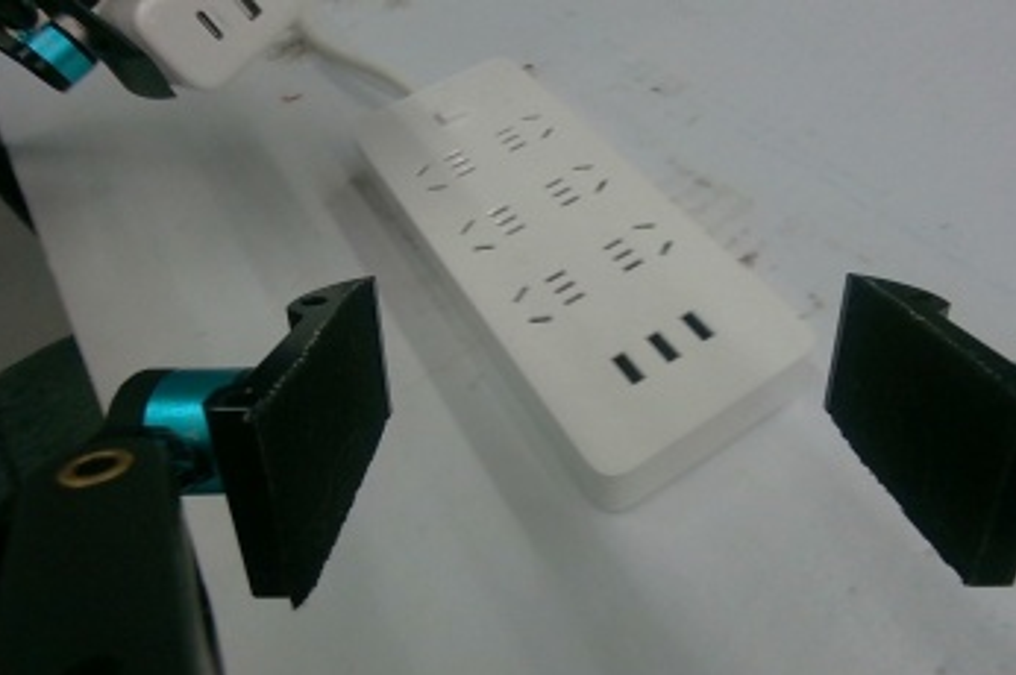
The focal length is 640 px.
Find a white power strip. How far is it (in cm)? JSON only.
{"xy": [650, 344], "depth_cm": 21.0}
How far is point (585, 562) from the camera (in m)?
0.202
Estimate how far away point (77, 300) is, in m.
0.295
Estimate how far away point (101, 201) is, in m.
0.334
